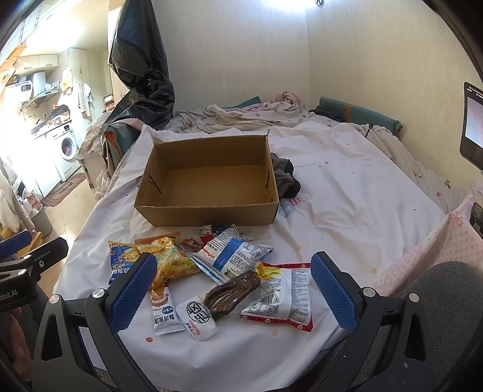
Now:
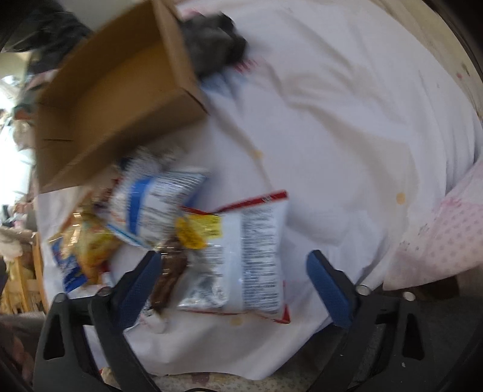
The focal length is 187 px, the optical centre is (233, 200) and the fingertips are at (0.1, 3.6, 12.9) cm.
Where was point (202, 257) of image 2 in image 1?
[268, 283]
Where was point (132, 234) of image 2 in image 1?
[215, 267]
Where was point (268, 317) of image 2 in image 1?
[300, 323]
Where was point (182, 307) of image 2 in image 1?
[245, 312]
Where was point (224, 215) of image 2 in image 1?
[282, 268]
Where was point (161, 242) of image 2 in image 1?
[239, 275]
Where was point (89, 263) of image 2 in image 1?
[164, 272]
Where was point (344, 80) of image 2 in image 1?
[349, 216]
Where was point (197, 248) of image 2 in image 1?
[266, 278]
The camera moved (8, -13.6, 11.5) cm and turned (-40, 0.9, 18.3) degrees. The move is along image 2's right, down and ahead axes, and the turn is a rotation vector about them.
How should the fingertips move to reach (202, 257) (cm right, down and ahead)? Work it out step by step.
Match in image 1: (268, 283)
Lens distortion: small
Without the rotation = (268, 283) rotated by (40, -0.9, -18.3) degrees = (266, 134)
Disparity in y = 134 − 257 = -123 px
Pixels from centre = 134 − 200 = -66 px
Depth = (focal length × move down − pixels from centre × move ahead) / disparity = (187 × (-13.6) − (-66) × 11.5) / (-123) = (-2543.2 − (-759)) / (-123) = -1784.2 / (-123) = 14.5 cm
Right of the camera ≈ -2.6 cm
Down from the camera ≈ 4.6 cm
Offset = (right, down, depth) − fingertips = (-2.6, 4.6, 14.5) − (0.1, 3.6, 12.9) = (-2.7, 1.0, 1.6) cm
Between the fingers? maybe
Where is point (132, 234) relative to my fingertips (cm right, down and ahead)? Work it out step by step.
Match in image 1: (215, 267)
Lens distortion: large, but it mostly cancels out here
Without the rotation = (215, 267) rotated by (40, -0.9, -18.3) degrees = (212, 136)
Disparity in y = 136 − 234 = -98 px
Pixels from centre = 136 − 200 = -64 px
Depth = (focal length × move down − pixels from centre × move ahead) / disparity = (187 × (-13.6) − (-64) × 11.5) / (-98) = (-2543.2 − (-736)) / (-98) = -1807.2 / (-98) = 18.4 cm
Right of the camera ≈ -11.3 cm
Down from the camera ≈ 3.8 cm
Offset = (right, down, depth) − fingertips = (-11.3, 3.8, 18.4) − (0.1, 3.6, 12.9) = (-11.4, 0.2, 5.5) cm
Between the fingers? no
